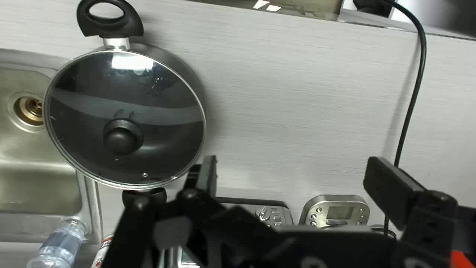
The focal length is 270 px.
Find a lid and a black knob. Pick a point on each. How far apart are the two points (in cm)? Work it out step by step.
Lid: at (124, 118), depth ≈ 41.2 cm
Black knob: at (123, 133), depth ≈ 38.7 cm
Difference across the image ≈ 2.4 cm
Depth difference = 41.2 - 38.7 = 2.5 cm
Straight-line distance = sqrt(difference across the image^2 + depth difference^2) = sqrt(2.4^2 + 2.5^2) = 3.5 cm
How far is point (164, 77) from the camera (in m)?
0.394
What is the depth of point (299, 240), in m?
0.088
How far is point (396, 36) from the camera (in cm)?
48.9
